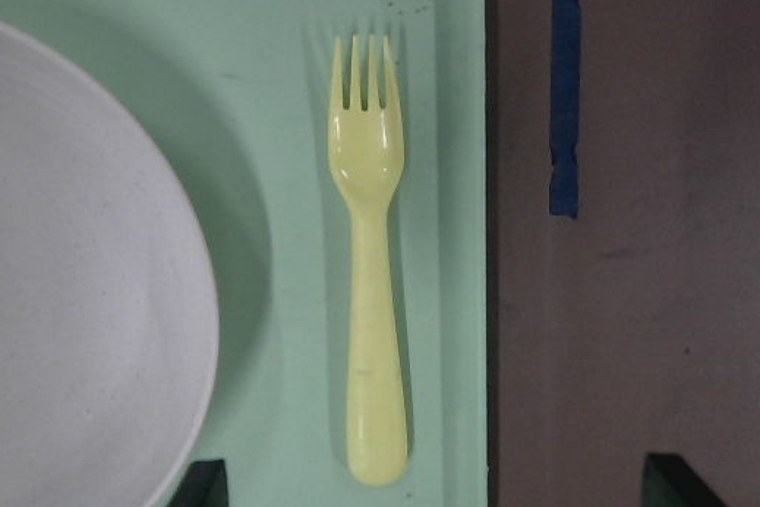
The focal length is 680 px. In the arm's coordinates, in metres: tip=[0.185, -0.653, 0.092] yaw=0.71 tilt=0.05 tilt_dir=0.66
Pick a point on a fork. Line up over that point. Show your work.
Fork: at (371, 301)
Spot straight below the gripper: (404, 365)
Gap right in the picture ≈ -0.012 m
Gap up in the picture ≈ 0.025 m
Picture right, in the arm's axes = (cos(yaw), sin(yaw)) = (cos(0.71), sin(0.71)) = (0.758, 0.652)
Picture up, in the arm's axes = (-sin(yaw), cos(yaw)) = (-0.652, 0.758)
Move = gap right × picture right + gap up × picture up = -0.012 × (0.758, 0.652) + 0.025 × (-0.652, 0.758) = (-0.025, 0.011) m
Target = tip + move = (0.185, -0.653) + (-0.025, 0.011) = (0.160, -0.642) m
Length of the move = √((-0.025)² + 0.011²) = 0.027 m
Lined up to begin with (within 0.02 m)? 0.027 ≥ 0.02, so no
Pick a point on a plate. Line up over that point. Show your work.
Plate: at (54, 286)
Spot straight below the gripper: (404, 365)
Gap right in the picture ≈ -0.120 m
Gap up in the picture ≈ 0.033 m
Picture right, in the arm's axes = (cos(yaw), sin(yaw)) = (cos(0.71), sin(0.71)) = (0.758, 0.652)
Picture up, in the arm's axes = (-sin(yaw), cos(yaw)) = (-0.652, 0.758)
Move = gap right × picture right + gap up × picture up = -0.120 × (0.758, 0.652) + 0.033 × (-0.652, 0.758) = (-0.112, -0.053) m
Target = tip + move = (0.185, -0.653) + (-0.112, -0.053) = (0.073, -0.706) m
Length of the move = √((-0.112)² + (-0.053)²) = 0.124 m
Lined up to begin with (within 0.02 m)? 0.124 ≥ 0.02, so no
